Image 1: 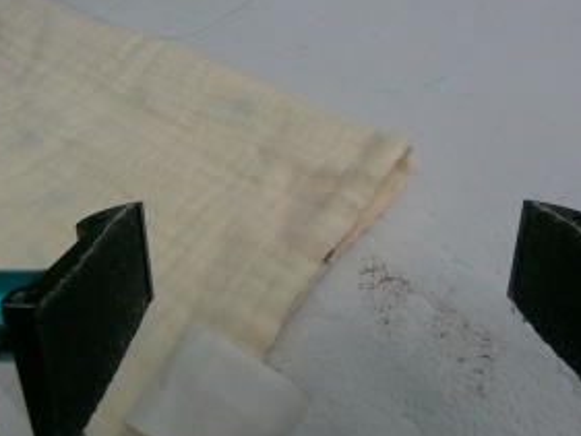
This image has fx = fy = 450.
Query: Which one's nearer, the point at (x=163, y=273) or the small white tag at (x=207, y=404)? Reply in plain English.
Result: Depth-wise, of the point at (x=163, y=273) and the small white tag at (x=207, y=404), the nearer is the small white tag at (x=207, y=404).
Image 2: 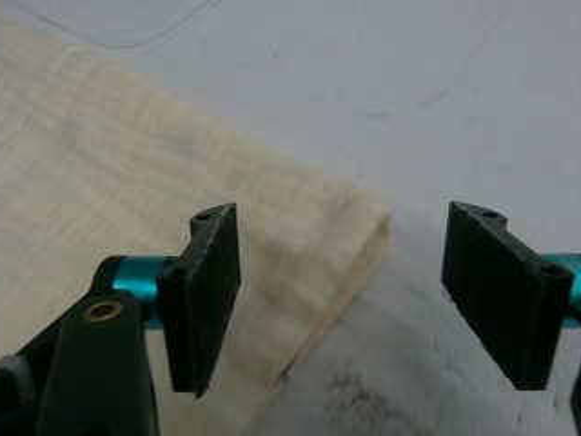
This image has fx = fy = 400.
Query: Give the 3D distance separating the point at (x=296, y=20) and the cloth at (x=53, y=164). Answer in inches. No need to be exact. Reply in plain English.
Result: The estimated distance from the cloth at (x=53, y=164) to the point at (x=296, y=20) is 5 in.
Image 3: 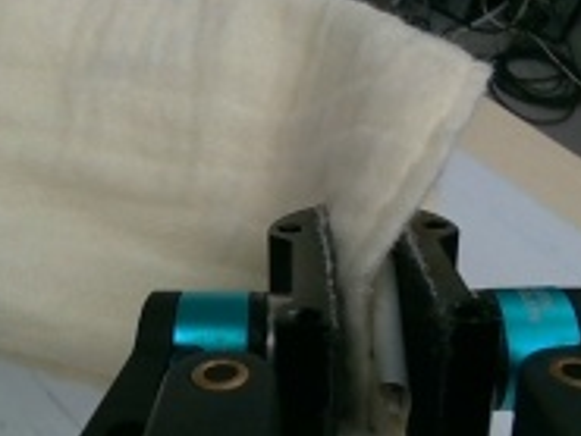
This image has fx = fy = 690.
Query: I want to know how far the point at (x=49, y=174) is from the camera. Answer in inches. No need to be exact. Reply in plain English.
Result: Along the camera's viewing axis, the point at (x=49, y=174) is 6 in out.
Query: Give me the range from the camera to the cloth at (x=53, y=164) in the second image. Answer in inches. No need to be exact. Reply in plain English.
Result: The distance between the lens and the cloth at (x=53, y=164) in the second image is 6 in.
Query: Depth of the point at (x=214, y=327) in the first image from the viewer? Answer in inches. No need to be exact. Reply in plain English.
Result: Looking through the camera, the point at (x=214, y=327) in the first image is about 6 in away.
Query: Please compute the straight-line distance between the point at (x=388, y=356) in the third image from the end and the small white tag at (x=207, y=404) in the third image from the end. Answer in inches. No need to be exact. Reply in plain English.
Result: A string stretched from the point at (x=388, y=356) in the third image from the end to the small white tag at (x=207, y=404) in the third image from the end would measure 2 in.
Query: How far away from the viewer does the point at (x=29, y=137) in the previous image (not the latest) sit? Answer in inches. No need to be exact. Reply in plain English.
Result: The depth of the point at (x=29, y=137) in the previous image (not the latest) is 7 in.
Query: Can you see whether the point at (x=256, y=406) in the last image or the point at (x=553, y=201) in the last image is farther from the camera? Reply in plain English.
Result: Of the two, the point at (x=256, y=406) in the last image and the point at (x=553, y=201) in the last image, the farther is the point at (x=553, y=201) in the last image.
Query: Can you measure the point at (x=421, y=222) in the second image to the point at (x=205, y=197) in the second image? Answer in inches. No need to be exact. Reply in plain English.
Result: The estimated distance from the point at (x=205, y=197) in the second image to the point at (x=421, y=222) in the second image is 3 in.
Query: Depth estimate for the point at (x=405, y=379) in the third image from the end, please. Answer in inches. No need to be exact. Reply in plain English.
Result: The estimated depth of the point at (x=405, y=379) in the third image from the end from the camera is 5 in.
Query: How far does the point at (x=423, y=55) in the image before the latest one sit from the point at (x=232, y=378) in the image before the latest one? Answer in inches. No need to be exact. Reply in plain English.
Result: The point at (x=232, y=378) in the image before the latest one and the point at (x=423, y=55) in the image before the latest one are 6 in apart.
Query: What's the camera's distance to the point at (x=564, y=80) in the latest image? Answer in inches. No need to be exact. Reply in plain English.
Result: The range from the camera to the point at (x=564, y=80) in the latest image is 61 in.
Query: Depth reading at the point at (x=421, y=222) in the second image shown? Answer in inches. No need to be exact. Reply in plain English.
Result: The distance from the camera to the point at (x=421, y=222) in the second image shown comes out to 5 in.
